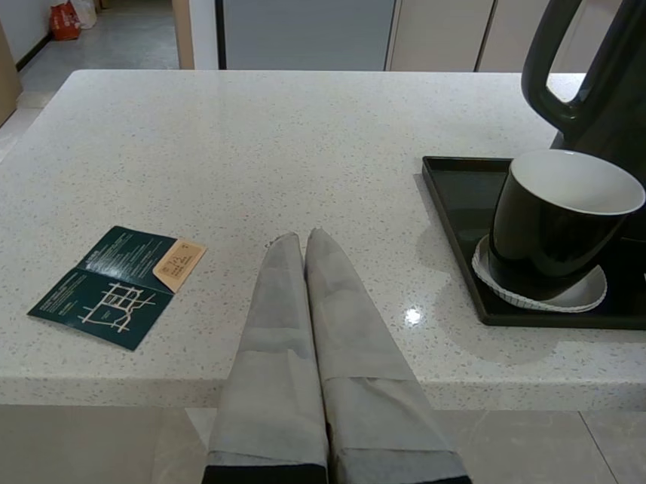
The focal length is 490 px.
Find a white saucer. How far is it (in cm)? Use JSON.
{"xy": [583, 296], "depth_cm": 38.4}
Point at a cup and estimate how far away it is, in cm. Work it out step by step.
Location: (537, 243)
Edges: (532, 299), (588, 155)
Span in the image = √((588 - 532)² + (299 - 155)²) = 155 px
Actual span ≈ 12.1 cm
Distance = focal length × actual span / span in the image = 490 × 12.1 / 155 = 38.3 cm
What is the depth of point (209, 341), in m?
0.374
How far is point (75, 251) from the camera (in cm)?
44.7
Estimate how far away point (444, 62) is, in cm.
184.9
